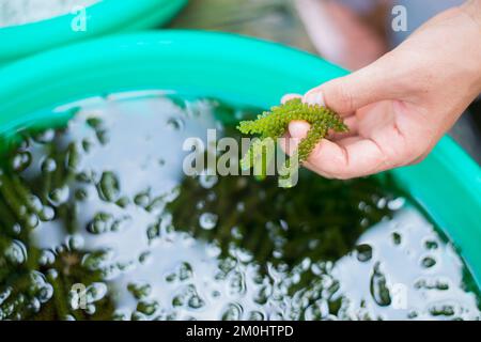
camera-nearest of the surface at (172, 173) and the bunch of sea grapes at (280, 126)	the bunch of sea grapes at (280, 126)
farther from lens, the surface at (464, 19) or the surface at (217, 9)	the surface at (217, 9)
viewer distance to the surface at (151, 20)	842 mm
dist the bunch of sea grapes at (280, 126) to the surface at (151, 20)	248 mm
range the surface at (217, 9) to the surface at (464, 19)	315 mm
